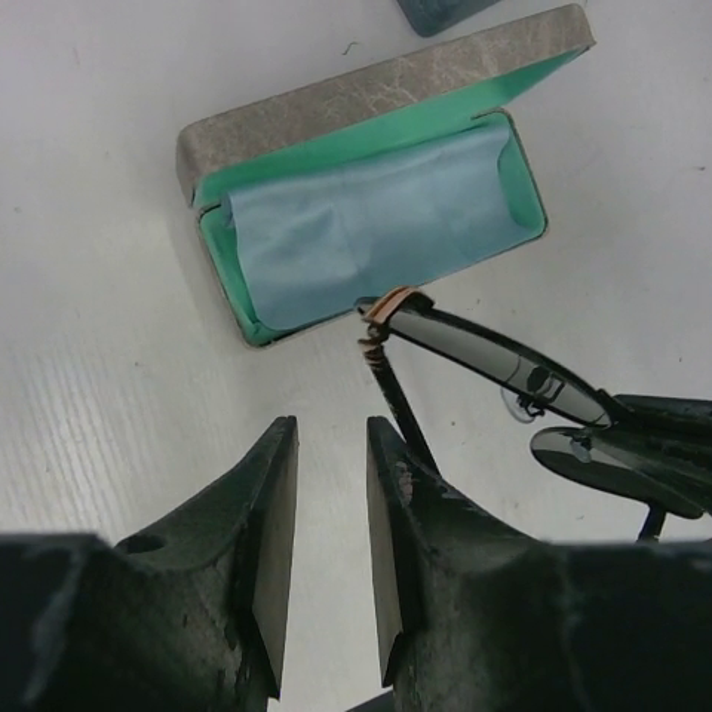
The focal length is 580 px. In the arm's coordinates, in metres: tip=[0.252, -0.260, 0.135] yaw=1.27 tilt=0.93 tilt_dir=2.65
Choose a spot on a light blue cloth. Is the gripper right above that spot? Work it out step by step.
Light blue cloth: pixel (327, 238)
Going straight down, the gripper lands at: (268, 403)
Gap right in the picture ≈ 0.025 m
Gap up in the picture ≈ 0.075 m
Picture right, in the arm's axes = (cos(yaw), sin(yaw)) = (cos(1.27), sin(1.27)) = (0.296, 0.955)
Picture up, in the arm's axes = (-sin(yaw), cos(yaw)) = (-0.955, 0.296)
Move = gap right × picture right + gap up × picture up = 0.025 × (0.296, 0.955) + 0.075 × (-0.955, 0.296) = (-0.064, 0.046) m
Target = tip + move = (0.252, -0.260) + (-0.064, 0.046) = (0.188, -0.214) m
Length of the move = √((-0.064)² + 0.046²) = 0.079 m
Lined up (within 0.02 m)? 0.079 ≥ 0.02, so no
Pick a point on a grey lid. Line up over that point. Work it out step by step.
Grey lid: pixel (248, 132)
Going straight down, the gripper lands at: (268, 403)
Gap right in the picture ≈ -0.017 m
Gap up in the picture ≈ 0.090 m
Picture right, in the arm's axes = (cos(yaw), sin(yaw)) = (cos(1.27), sin(1.27)) = (0.296, 0.955)
Picture up, in the arm's axes = (-sin(yaw), cos(yaw)) = (-0.955, 0.296)
Move = gap right × picture right + gap up × picture up = -0.017 × (0.296, 0.955) + 0.090 × (-0.955, 0.296) = (-0.091, 0.010) m
Target = tip + move = (0.252, -0.260) + (-0.091, 0.010) = (0.161, -0.250) m
Length of the move = √((-0.091)² + 0.010²) = 0.092 m
Lined up before the move (within 0.02 m)? 0.092 ≥ 0.02, so no
